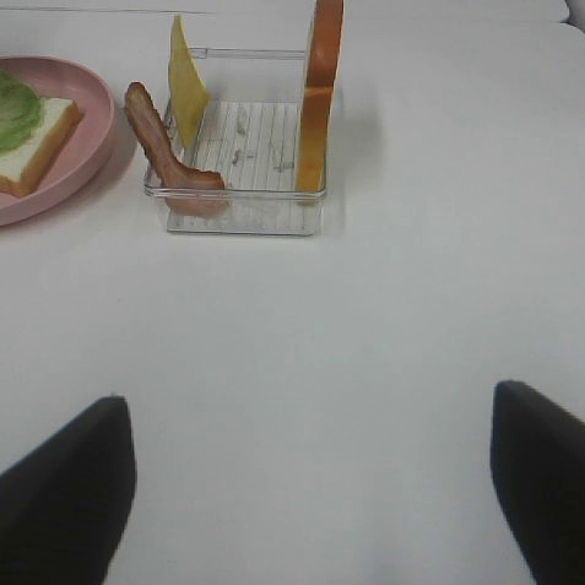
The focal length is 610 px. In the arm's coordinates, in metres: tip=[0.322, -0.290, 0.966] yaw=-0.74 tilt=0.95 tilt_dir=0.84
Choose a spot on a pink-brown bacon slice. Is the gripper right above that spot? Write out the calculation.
Pink-brown bacon slice: pixel (145, 119)
Where the gripper would land: below the image
Error right in the image ≈ -0.108 m
Error up in the image ≈ 0.295 m
Image right, in the arm's axes = (cos(yaw), sin(yaw)) = (cos(-0.74), sin(-0.74)) = (0.738, -0.674)
Image up, in the arm's axes = (-sin(yaw), cos(yaw)) = (0.674, 0.738)
Move = error right × image right + error up × image up = -0.108 × (0.738, -0.674) + 0.295 × (0.674, 0.738) = (0.119, 0.291) m
Target = tip + move = (0.322, -0.290) + (0.119, 0.291) = (0.441, 0.001) m
Length of the move = √(0.119² + 0.291²) = 0.314 m
Lined up (within 0.02 m)? 0.314 ≥ 0.02, so no
